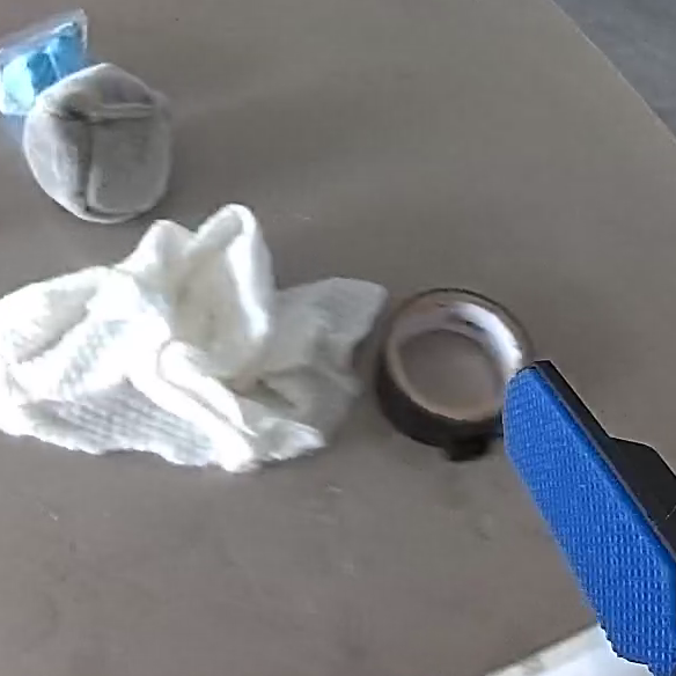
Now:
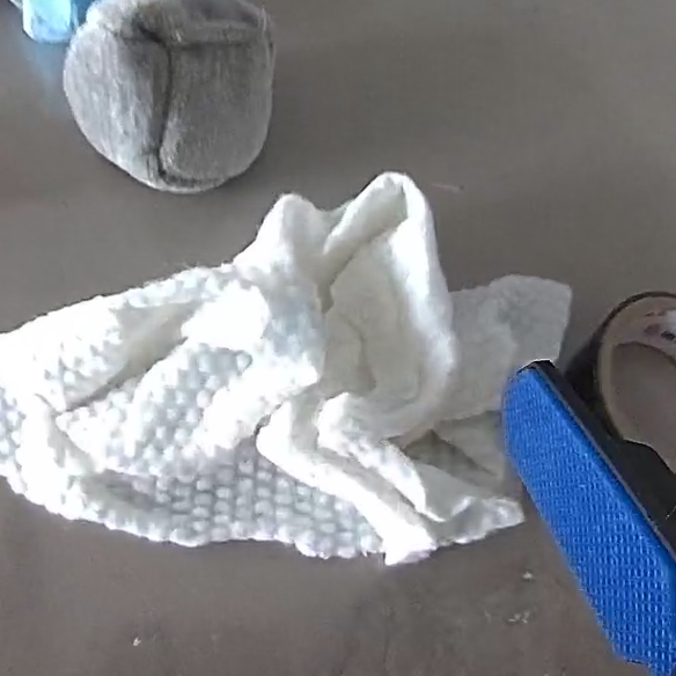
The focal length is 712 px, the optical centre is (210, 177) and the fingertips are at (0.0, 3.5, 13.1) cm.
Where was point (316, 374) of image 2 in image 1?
[171, 335]
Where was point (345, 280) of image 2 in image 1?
[198, 277]
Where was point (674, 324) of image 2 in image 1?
[467, 313]
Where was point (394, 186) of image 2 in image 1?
[235, 214]
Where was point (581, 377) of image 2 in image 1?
[382, 350]
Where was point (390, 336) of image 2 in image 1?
[228, 314]
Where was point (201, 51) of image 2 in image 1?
[112, 124]
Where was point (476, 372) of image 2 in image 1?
[287, 338]
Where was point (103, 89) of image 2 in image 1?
[46, 152]
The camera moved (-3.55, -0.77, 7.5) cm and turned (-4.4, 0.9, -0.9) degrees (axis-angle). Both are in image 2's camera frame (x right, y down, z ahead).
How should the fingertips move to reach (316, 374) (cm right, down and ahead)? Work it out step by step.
Match in image 1: (171, 335)
Lens distortion: small
Corrected for the turn = (171, 335) rotated by (4.4, -0.9, 0.9) degrees = (158, 278)
Parallax in x = 158 - 316 = -158 px
Pixels from centre = 158 - 210 = -52 px
Depth = (focal length × move right - pixels from centre × move ahead) / parallax = (712 × (-3.55) - (-52) × 7.5) / (-158) = (-2527.6 - (-390)) / (-158) = -2137.6 / (-158) = 13.5 cm
Right of the camera ≈ 2.1 cm
Down from the camera ≈ 3.9 cm
From the fingertips = (right, down, depth) - fingertips = (2.1, 3.9, 13.5) - (0.0, 3.5, 13.1) = (2.1, 0.4, 0.4) cm
Is that point where the fingertips would close? maybe
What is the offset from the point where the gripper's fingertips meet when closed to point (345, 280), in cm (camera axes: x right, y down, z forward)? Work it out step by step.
Match in image 1: (198, 277)
Lens distortion: small
Corrected for the turn = (198, 277) rotated by (4.4, -0.9, 0.9) degrees = (186, 221)
Parallax in x = 186 - 345 = -159 px
Pixels from centre = 186 - 210 = -24 px
Depth = (focal length × move right - pixels from centre × move ahead) / parallax = (712 × (-3.55) - (-24) × 7.5) / (-159) = (-2527.6 - (-180)) / (-159) = -2347.6 / (-159) = 14.8 cm
Right of the camera = (x - centre x) × depth / focal length = (345 - 210) × 14.8 / 712 = 2.8 cm
Down from the camera = (y - centre y) × depth / focal length = (280 - 177) × 14.8 / 712 = 2.1 cm
From the fingertips = (right, down, depth) - fingertips = (2.8, 2.1, 14.8) - (0.0, 3.5, 13.1) = (2.8, -1.4, 1.7) cm
Is that point where the fingertips would close? no
